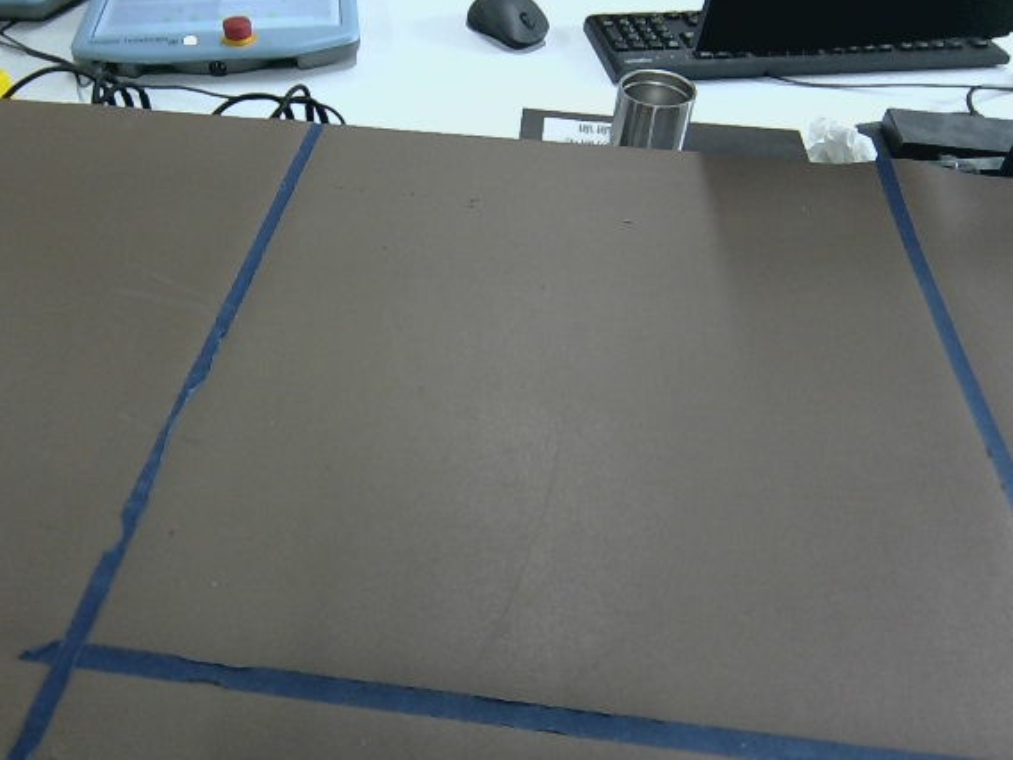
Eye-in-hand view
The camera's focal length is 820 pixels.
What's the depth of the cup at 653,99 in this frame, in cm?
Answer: 61.6 cm.
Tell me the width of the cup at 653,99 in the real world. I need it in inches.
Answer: 2.1 in.
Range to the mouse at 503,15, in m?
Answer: 0.907 m.
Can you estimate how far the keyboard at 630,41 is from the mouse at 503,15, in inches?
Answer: 5.6 in.
